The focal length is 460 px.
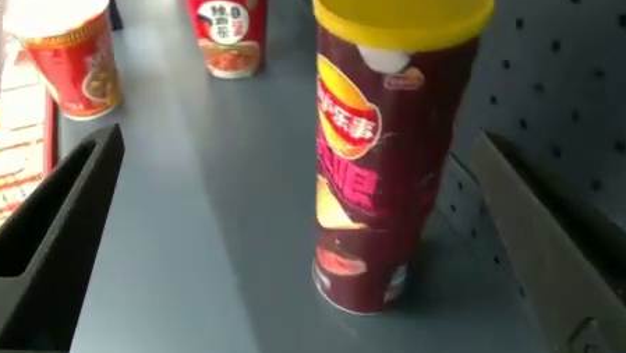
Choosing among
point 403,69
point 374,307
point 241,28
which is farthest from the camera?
point 241,28

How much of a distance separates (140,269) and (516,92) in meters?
0.291

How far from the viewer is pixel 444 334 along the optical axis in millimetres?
320

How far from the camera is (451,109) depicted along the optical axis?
0.204 m

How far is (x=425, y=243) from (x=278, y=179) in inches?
5.39

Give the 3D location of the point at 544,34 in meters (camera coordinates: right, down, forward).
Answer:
(0.122, -0.076, 0.252)

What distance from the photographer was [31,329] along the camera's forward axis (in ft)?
0.237

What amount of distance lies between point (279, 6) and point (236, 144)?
0.257 m

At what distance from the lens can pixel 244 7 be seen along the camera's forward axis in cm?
43.6

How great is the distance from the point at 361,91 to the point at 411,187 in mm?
63

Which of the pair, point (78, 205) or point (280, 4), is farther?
point (280, 4)

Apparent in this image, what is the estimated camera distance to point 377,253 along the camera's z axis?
10.62 inches

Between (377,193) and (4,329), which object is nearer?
(4,329)

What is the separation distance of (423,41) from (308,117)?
0.306m

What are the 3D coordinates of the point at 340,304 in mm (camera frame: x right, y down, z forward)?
(18, 88, 325)

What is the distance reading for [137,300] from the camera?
1.083 ft

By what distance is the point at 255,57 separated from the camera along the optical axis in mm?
492

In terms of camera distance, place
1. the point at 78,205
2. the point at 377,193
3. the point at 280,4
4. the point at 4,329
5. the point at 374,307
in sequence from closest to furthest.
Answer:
the point at 4,329, the point at 78,205, the point at 377,193, the point at 374,307, the point at 280,4

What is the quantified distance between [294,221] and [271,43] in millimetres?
270

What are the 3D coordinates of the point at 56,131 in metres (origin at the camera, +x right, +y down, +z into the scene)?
(-0.265, -0.046, 0.446)

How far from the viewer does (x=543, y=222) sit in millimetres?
97

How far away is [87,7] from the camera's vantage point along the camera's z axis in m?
0.400

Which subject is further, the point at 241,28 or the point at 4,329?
the point at 241,28
